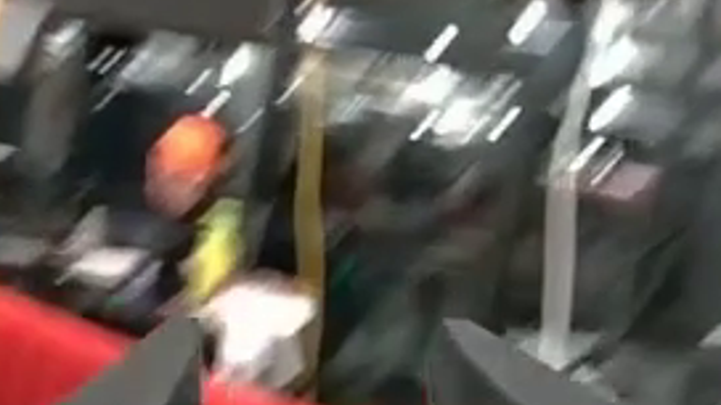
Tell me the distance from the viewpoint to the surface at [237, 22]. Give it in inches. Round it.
156 inches
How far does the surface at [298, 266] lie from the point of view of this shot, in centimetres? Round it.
387 centimetres
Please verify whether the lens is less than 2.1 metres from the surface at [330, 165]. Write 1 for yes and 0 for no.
0
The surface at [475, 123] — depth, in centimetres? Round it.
374 centimetres
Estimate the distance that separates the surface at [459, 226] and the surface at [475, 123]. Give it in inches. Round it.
17 inches
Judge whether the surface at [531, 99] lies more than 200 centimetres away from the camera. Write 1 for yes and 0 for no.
1
